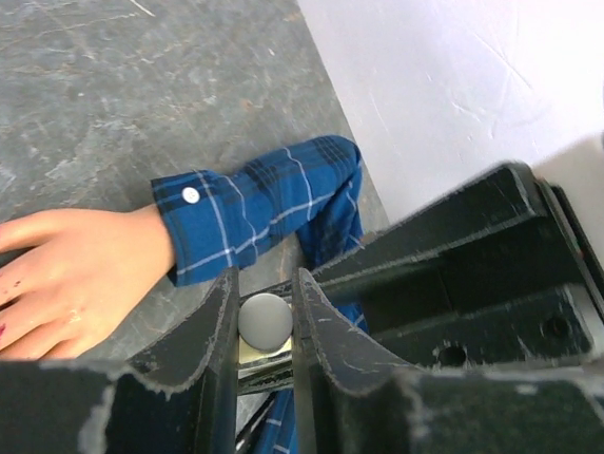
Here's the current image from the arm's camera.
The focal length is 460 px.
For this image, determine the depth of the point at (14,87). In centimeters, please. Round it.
Approximately 29 centimetres.
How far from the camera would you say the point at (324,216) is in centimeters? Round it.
Approximately 52 centimetres.
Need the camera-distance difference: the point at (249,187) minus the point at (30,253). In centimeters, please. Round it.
Approximately 16 centimetres.
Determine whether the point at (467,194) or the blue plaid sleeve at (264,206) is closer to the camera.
The point at (467,194).
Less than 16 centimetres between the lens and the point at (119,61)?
No.
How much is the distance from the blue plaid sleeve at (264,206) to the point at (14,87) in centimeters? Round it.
Approximately 21 centimetres.
